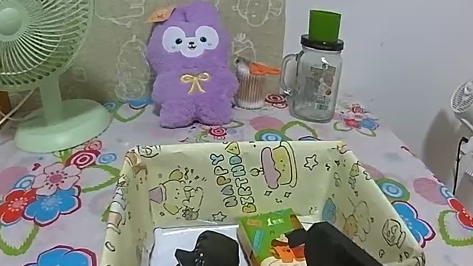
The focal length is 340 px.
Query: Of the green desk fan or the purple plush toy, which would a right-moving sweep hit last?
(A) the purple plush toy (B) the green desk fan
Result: (A)
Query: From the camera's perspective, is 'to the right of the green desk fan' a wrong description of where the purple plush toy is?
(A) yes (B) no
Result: (B)
